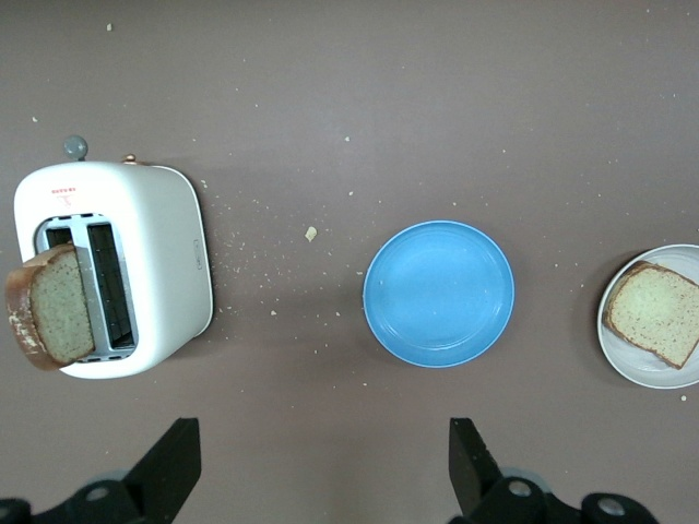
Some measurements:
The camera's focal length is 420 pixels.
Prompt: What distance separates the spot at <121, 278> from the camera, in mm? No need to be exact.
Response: about 453 mm

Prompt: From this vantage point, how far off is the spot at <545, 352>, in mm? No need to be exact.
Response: about 591 mm

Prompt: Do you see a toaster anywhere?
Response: yes

